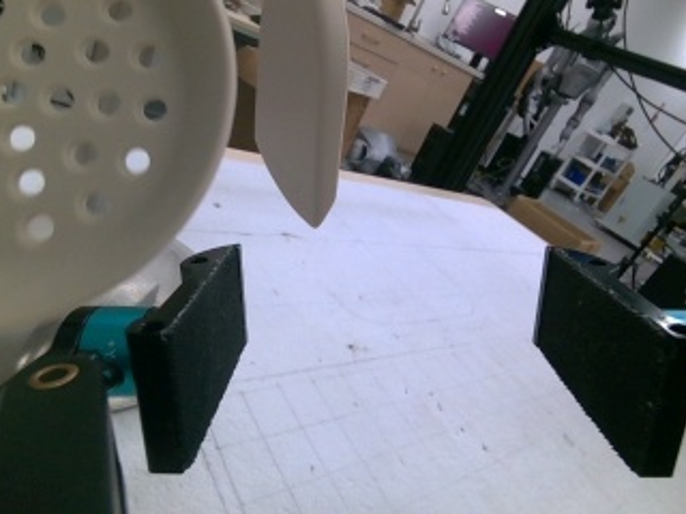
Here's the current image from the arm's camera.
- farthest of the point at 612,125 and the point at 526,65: point at 612,125
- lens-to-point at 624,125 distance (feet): 14.9
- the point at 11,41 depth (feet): 0.5
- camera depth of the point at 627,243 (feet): 15.7
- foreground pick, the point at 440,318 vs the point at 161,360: point at 161,360
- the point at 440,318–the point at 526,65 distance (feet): 4.4
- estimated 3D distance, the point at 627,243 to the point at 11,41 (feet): 18.2
